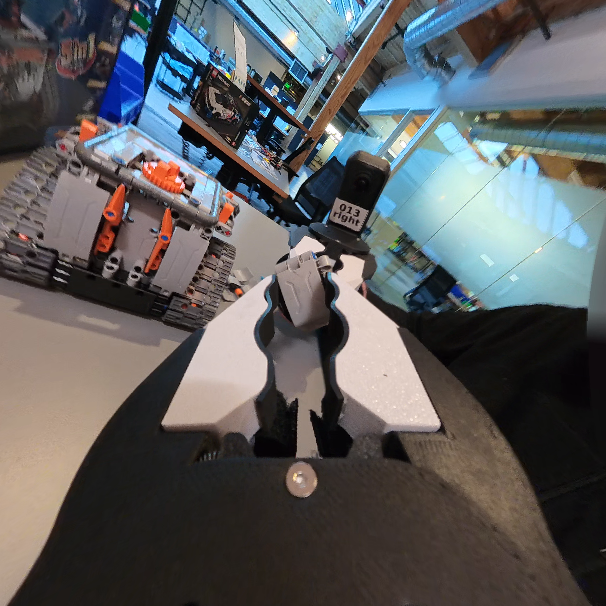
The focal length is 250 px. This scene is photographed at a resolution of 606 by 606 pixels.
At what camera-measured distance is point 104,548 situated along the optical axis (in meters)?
0.041

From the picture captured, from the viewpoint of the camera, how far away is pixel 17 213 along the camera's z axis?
166 millimetres

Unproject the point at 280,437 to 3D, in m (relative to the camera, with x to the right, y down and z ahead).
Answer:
(-0.020, 0.119, 0.224)

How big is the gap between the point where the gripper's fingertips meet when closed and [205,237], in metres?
0.092

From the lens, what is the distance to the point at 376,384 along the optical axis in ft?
0.238

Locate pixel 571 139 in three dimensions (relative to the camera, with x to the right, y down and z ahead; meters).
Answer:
(2.621, -1.593, 2.485)

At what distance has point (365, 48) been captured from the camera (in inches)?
121.88

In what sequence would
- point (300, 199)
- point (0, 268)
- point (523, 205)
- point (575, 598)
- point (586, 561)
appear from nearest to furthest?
1. point (575, 598)
2. point (0, 268)
3. point (586, 561)
4. point (523, 205)
5. point (300, 199)

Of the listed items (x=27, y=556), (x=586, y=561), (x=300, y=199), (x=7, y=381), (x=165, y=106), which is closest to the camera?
(x=27, y=556)

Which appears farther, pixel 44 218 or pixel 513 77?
pixel 513 77

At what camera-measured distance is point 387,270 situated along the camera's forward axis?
4475mm

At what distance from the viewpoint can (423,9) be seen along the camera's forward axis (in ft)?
12.119

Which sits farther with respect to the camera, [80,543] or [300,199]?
[300,199]

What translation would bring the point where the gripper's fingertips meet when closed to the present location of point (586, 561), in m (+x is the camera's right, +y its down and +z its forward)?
(0.221, 0.217, 0.047)

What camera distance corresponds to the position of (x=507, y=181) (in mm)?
2170

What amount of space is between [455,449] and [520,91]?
12.359 ft

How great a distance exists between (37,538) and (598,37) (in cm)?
379.7

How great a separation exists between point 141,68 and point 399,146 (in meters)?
5.155

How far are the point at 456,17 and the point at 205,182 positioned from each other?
3834mm

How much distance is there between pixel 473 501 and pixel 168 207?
211 mm

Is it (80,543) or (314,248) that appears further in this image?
(314,248)

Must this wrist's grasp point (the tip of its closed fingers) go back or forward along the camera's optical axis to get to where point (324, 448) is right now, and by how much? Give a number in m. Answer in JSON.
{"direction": "forward", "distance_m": 0.091}

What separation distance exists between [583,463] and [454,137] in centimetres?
428.0

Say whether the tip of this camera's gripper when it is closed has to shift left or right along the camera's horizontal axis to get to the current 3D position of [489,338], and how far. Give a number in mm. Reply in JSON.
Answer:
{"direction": "right", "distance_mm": 277}

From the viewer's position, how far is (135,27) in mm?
2626

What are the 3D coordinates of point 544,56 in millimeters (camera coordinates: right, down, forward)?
(2268, -2307, 2384)

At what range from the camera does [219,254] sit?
9.30 inches
